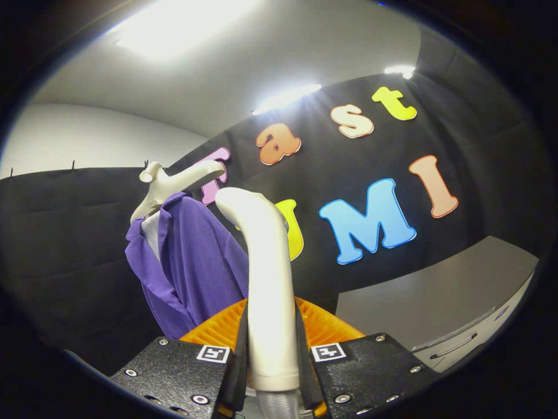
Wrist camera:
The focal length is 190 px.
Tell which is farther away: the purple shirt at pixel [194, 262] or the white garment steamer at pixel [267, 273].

the purple shirt

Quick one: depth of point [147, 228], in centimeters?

around 40.0 cm

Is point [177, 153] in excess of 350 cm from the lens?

no

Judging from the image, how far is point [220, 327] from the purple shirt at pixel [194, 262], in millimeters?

around 279 mm

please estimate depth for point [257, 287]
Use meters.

around 0.109 m

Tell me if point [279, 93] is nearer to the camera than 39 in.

no

